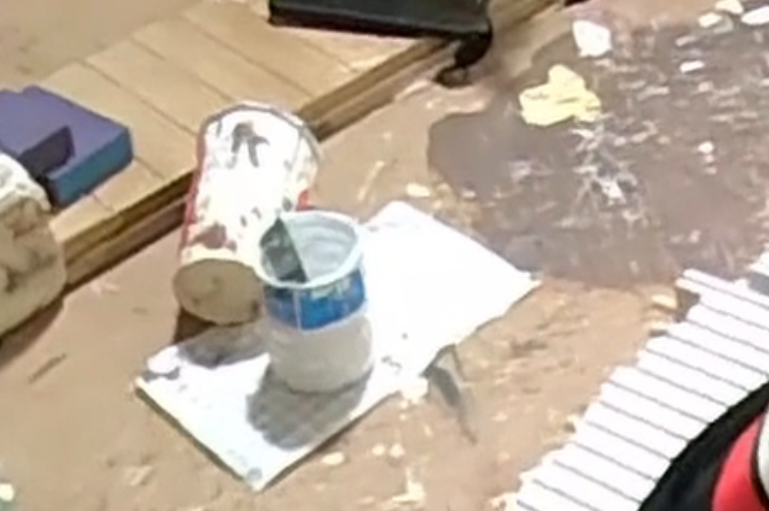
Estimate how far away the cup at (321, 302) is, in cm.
80.2
